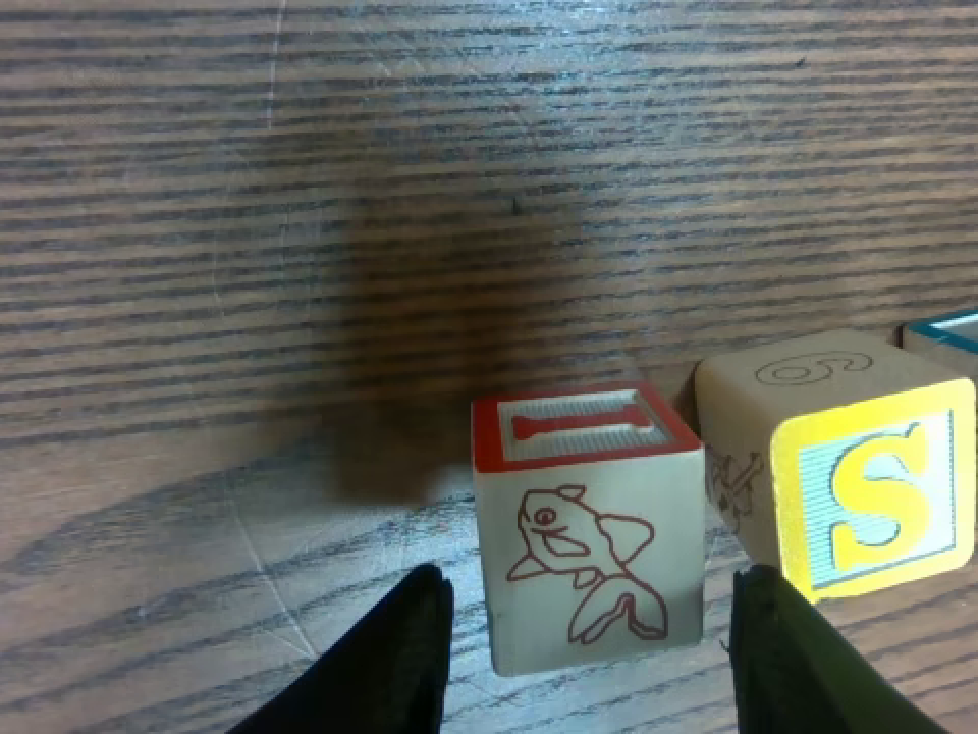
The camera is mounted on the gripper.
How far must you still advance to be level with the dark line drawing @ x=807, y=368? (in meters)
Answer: 0.020 meters
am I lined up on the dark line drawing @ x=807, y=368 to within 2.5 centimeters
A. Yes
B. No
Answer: B
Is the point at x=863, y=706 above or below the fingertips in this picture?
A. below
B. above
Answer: A
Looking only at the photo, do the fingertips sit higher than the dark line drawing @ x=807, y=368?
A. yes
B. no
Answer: B
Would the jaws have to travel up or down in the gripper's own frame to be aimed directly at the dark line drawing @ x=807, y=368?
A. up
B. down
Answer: A
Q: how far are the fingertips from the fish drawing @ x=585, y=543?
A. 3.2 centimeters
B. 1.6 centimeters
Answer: B
